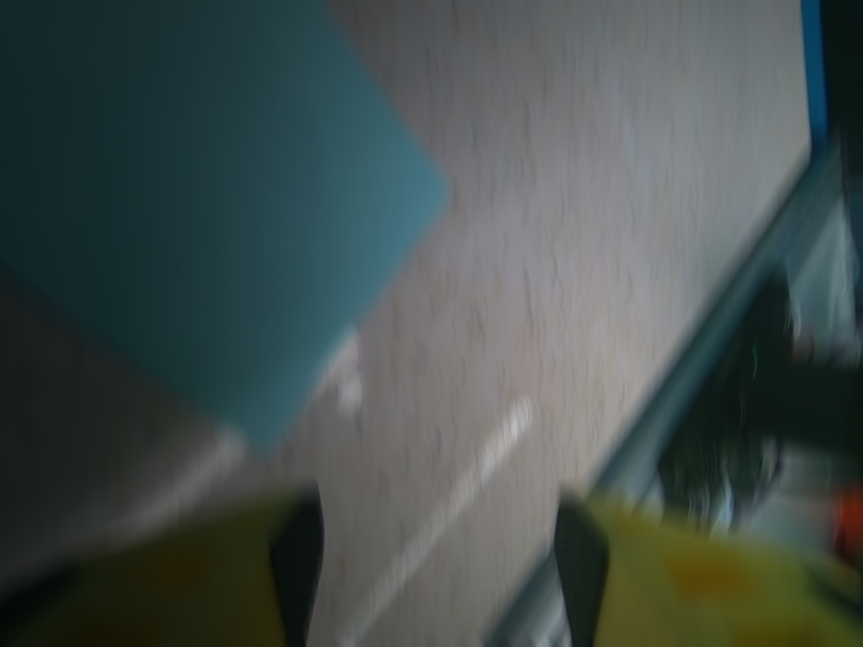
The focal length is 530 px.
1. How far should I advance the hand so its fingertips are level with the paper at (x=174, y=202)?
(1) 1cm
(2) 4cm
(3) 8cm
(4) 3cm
2
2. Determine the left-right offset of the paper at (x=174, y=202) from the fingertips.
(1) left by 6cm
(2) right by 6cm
1
